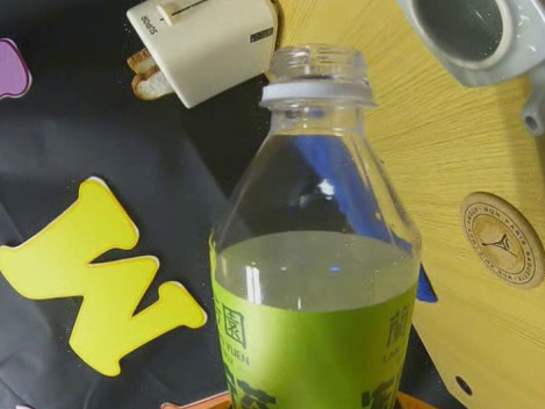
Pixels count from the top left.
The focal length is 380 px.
What's the range from the camera to the point at column 524, row 392? Answer: 13.4 inches
What's the 3D distance the point at column 472, row 306 to the point at column 327, row 267? Answer: 15.8 inches
What's the depth to the point at column 250, row 97? Answer: 22.0 inches
What's the z-distance of the point at column 398, row 81 from the camera? Answer: 11.0 inches
Depth estimate for the point at column 44, row 15, please. Answer: 20.1 inches
